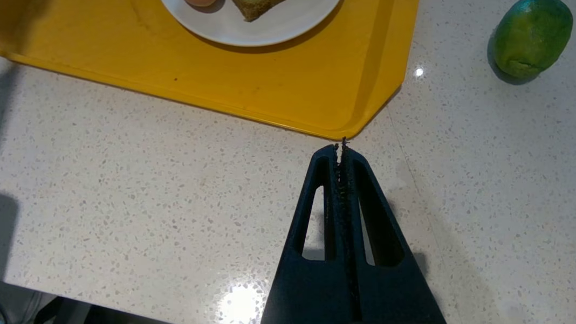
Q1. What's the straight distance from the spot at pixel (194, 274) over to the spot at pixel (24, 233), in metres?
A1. around 0.156 metres

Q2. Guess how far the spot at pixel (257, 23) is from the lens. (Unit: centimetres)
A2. around 36.1 centimetres

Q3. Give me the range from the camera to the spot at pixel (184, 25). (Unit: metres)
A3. around 0.353 metres

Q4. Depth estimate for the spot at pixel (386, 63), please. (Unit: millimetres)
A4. around 320 millimetres

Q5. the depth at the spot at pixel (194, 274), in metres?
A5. around 0.299 metres

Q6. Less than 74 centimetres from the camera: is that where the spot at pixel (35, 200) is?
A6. yes

